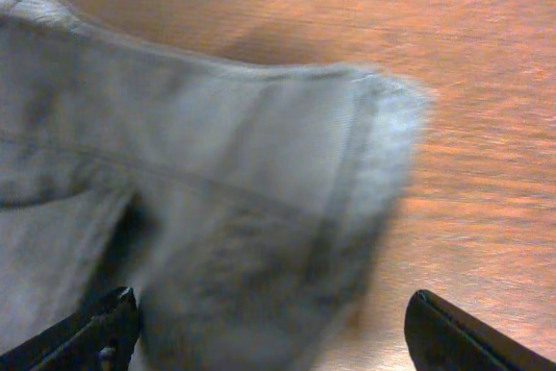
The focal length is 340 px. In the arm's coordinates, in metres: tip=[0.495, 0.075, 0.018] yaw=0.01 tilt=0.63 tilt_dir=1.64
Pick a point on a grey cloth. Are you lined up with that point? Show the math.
Grey cloth: pixel (181, 174)
Where the gripper would land if lowered vertically: (275, 295)
Gap right in the picture: about -0.037 m
Gap up in the picture: about 0.044 m
Picture right, in the arm's axes = (cos(yaw), sin(yaw)) = (cos(0.01), sin(0.01)) = (1.000, 0.010)
Picture up, in the arm's axes = (-sin(yaw), cos(yaw)) = (-0.010, 1.000)
Move = gap right * picture right + gap up * picture up = -0.037 * (1.000, 0.010) + 0.044 * (-0.010, 1.000) = (-0.037, 0.044) m
Goal = tip + move = (0.495, 0.075) + (-0.037, 0.044) = (0.458, 0.119) m
Distance to move = sqrt((-0.037)^2 + 0.044^2) = 0.057 m
Lined up (within 0.02 m)? 0.057 >= 0.02, so no
